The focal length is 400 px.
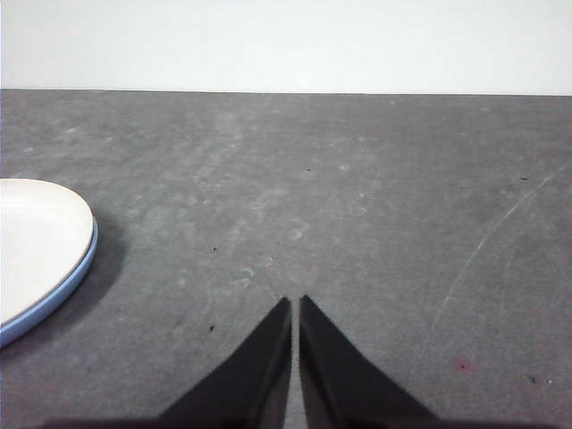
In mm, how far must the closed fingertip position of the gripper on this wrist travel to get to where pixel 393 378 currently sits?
142

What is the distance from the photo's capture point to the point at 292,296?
0.964 ft

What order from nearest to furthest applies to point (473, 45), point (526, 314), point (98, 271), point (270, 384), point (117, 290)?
point (270, 384) < point (526, 314) < point (117, 290) < point (98, 271) < point (473, 45)

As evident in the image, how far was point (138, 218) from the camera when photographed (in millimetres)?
391

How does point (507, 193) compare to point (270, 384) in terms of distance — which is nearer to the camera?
point (270, 384)

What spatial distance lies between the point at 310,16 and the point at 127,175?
1.283ft

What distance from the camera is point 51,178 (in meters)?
0.473

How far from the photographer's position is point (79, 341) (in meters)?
0.266

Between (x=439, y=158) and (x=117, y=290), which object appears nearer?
(x=117, y=290)

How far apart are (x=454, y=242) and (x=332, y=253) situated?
0.104 metres

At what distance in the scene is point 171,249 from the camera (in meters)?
0.345

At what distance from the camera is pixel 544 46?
2.010 ft

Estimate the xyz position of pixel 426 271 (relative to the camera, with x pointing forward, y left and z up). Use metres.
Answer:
(0.312, -0.103, -0.045)

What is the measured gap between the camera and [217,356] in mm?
252

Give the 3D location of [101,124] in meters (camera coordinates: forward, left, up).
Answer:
(0.618, 0.293, 0.135)

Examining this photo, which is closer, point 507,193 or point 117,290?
point 117,290

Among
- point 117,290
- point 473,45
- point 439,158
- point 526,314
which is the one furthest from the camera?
point 473,45

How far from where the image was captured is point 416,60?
657mm

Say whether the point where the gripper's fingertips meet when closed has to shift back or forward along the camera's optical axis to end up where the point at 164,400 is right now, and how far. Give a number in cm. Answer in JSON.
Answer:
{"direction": "forward", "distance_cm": 10.4}

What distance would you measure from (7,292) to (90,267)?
0.058 metres

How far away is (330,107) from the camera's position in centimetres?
64.6

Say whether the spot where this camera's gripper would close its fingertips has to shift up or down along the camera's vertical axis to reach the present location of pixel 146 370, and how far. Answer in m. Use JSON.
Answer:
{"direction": "down", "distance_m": 0.065}

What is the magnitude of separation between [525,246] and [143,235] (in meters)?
0.327

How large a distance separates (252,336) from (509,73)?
2.294ft

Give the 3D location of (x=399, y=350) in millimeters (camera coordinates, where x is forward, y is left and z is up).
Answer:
(251, -66, -85)

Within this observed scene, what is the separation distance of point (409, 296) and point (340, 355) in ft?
0.718

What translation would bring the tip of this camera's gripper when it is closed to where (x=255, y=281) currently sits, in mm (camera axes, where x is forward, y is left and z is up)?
(185, 30, -22)
